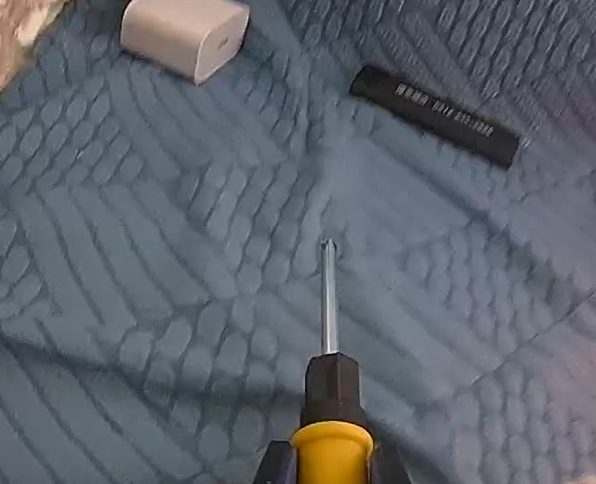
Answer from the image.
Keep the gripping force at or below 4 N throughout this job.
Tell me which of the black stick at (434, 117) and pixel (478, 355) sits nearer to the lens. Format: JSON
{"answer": "pixel (478, 355)"}
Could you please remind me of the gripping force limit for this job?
4 N
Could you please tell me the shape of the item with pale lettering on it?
A long, thin rectangular bar
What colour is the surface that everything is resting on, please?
The surface is a muted blue.
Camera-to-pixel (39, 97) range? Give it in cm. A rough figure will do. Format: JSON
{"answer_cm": 27}
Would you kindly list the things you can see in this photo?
I can see a screwdriver, a small white block, a black strip with printed text and a textured fabric cover.
